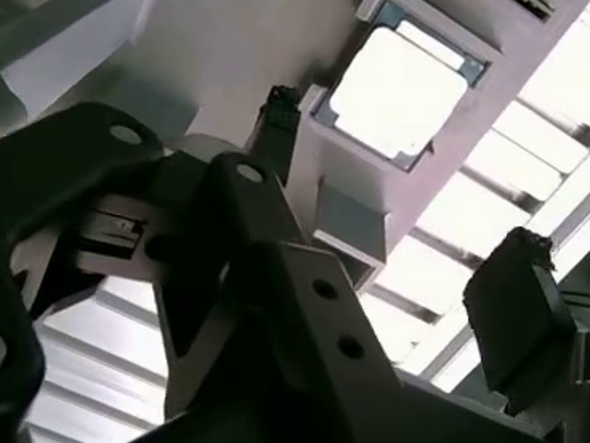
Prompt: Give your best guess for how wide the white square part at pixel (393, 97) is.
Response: about 1.7 inches

